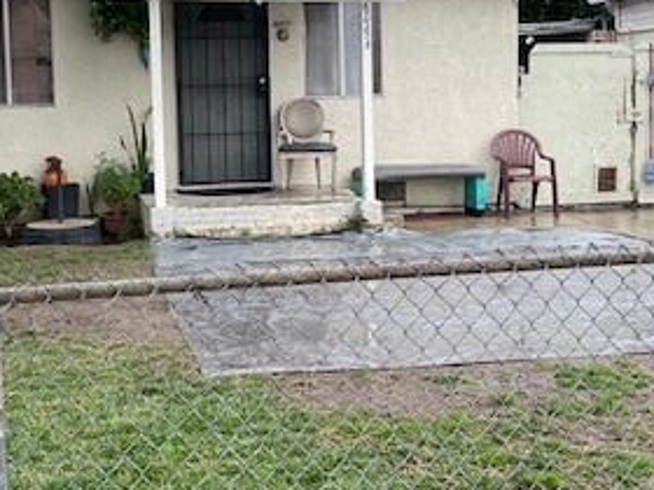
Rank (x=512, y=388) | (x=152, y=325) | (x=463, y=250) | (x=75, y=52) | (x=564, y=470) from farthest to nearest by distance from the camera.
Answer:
(x=75, y=52) > (x=463, y=250) > (x=152, y=325) > (x=512, y=388) > (x=564, y=470)

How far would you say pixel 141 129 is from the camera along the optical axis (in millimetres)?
11275

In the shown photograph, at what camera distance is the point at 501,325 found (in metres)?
6.55

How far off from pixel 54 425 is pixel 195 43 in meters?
7.61

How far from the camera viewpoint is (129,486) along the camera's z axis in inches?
151

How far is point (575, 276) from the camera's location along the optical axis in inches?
320

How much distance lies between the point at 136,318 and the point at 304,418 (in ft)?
8.07

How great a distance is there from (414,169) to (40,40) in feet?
14.4

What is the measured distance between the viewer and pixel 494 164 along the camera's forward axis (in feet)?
41.0

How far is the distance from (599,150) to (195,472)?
9952 mm

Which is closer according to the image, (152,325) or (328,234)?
(152,325)

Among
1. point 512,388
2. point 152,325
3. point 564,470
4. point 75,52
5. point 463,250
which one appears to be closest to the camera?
point 564,470

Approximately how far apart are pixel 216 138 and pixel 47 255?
9.55ft

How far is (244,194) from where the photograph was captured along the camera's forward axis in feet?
37.3

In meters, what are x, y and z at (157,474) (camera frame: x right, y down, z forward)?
(-0.64, 0.86, 3.97)

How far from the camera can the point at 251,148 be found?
38.8ft

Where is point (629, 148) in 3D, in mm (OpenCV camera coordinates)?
(3706, -1202, 13037)

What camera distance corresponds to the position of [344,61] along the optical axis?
12.0 metres

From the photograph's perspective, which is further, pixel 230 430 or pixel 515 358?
pixel 515 358

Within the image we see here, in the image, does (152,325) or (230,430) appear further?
(152,325)

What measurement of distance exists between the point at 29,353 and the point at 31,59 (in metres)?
6.05

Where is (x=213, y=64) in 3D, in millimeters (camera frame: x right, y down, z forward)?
(-1270, -2026, 11578)

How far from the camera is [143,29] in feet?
35.9
